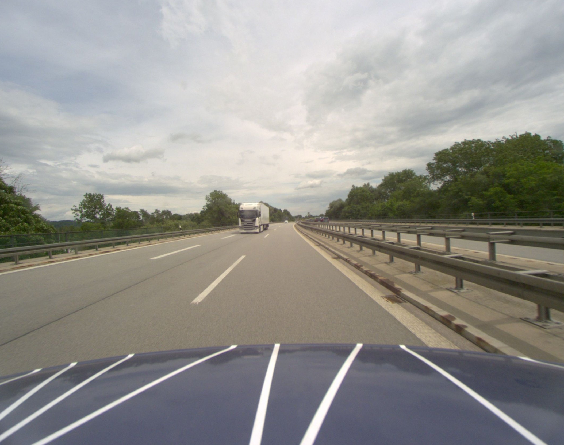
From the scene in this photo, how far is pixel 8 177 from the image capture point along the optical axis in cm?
2496

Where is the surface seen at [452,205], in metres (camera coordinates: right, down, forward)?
(30.17, -2.93, 43.89)

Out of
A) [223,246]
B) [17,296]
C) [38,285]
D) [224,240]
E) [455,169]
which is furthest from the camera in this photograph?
[455,169]

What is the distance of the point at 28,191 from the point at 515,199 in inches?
2417

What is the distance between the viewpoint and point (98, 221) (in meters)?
55.5

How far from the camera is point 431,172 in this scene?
53.2 m

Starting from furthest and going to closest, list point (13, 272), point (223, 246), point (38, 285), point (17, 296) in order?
point (223, 246), point (13, 272), point (38, 285), point (17, 296)

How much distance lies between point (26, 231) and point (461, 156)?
67.1m

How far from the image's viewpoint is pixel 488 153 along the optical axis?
45982 mm

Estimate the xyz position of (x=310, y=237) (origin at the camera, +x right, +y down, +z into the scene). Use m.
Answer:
(2.24, 1.30, 20.12)

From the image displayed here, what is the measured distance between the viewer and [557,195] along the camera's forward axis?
98.0 feet

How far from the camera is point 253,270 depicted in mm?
8031

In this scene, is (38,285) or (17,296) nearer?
(17,296)

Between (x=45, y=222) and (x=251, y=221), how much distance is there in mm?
20528

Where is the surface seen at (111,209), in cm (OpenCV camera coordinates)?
(-4268, -318, 5985)

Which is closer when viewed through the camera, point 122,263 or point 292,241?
point 122,263

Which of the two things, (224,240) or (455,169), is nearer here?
(224,240)

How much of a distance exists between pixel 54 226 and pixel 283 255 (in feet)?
84.4

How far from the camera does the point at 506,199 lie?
3188cm

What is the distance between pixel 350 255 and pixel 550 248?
5.83 m

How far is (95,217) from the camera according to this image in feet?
182

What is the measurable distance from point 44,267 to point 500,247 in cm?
1431

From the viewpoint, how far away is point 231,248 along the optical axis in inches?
567
